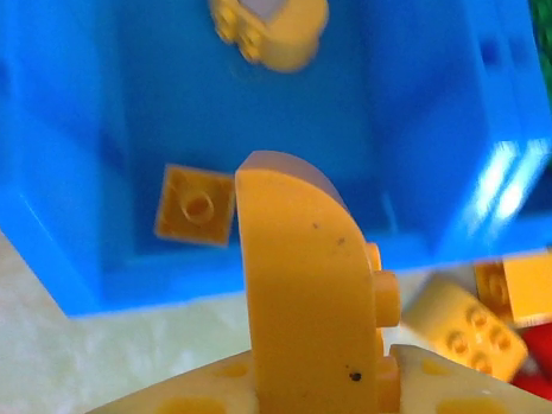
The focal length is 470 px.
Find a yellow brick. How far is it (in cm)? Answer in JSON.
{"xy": [457, 325], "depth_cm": 22.7}
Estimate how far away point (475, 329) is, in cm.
22.6
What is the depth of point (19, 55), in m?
0.12
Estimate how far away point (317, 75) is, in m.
0.25
